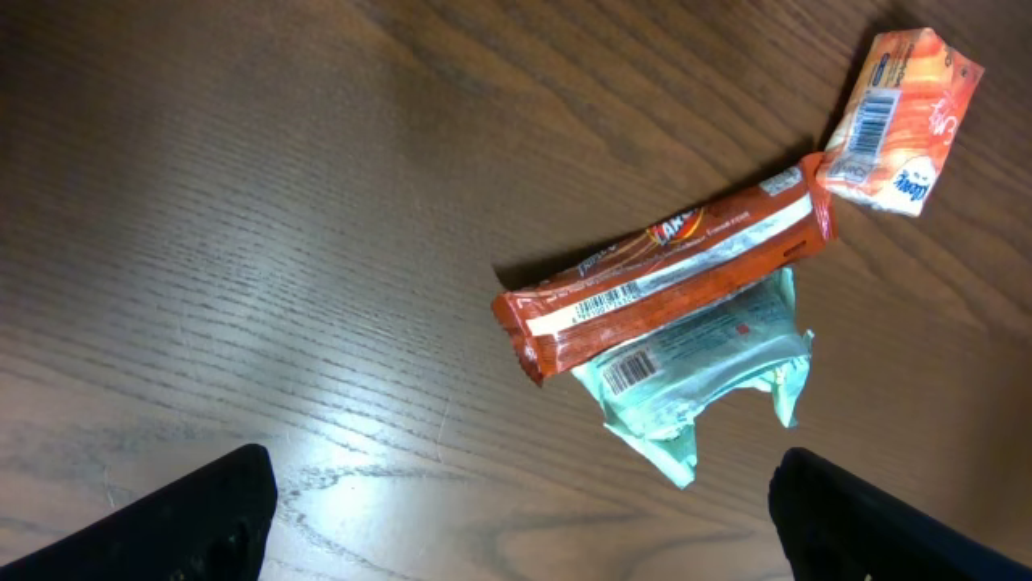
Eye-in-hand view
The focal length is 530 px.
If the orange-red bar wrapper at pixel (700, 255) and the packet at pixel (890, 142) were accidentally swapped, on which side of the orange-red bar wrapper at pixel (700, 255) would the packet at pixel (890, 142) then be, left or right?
left
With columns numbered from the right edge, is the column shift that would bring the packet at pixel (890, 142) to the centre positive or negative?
positive
